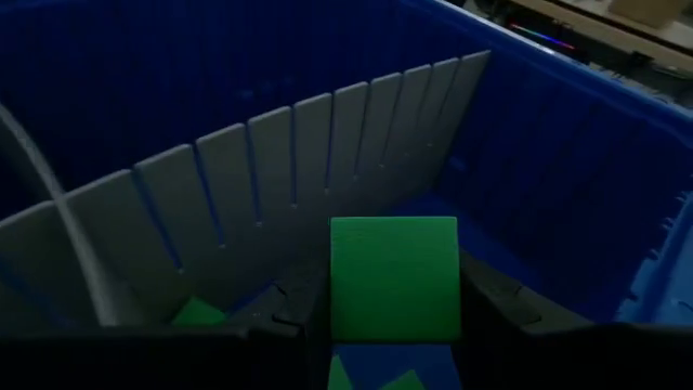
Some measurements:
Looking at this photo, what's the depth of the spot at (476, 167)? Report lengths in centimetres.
37.0 centimeters.
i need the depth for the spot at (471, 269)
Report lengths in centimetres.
It's roughly 8.3 centimeters from the lens.
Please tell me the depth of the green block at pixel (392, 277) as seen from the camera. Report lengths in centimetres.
Somewhere near 8.6 centimeters.
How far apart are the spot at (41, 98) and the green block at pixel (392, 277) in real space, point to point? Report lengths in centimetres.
approx 35.4 centimeters
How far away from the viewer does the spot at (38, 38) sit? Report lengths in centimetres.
27.1 centimeters, roughly.
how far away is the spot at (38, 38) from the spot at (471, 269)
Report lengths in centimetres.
Just about 35.9 centimeters.
